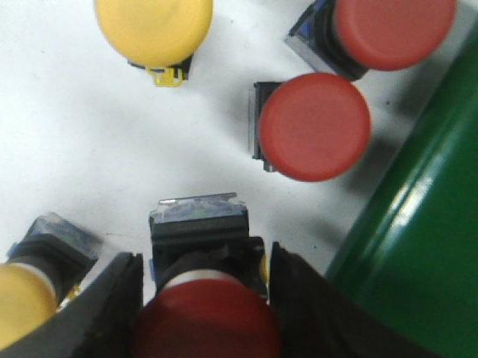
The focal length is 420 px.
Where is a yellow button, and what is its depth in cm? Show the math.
Pixel: (156, 33)
Endpoints: (104, 33), (206, 33)
Apparent size = 206 - 104 = 102 px
Real size ≈ 3.4 cm
Distance = focal length · real size / apparent size = 420 · 3.4 / 102 = 14.0 cm
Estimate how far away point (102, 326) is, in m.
0.08
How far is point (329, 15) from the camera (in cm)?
16.7
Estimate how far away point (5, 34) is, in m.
0.21
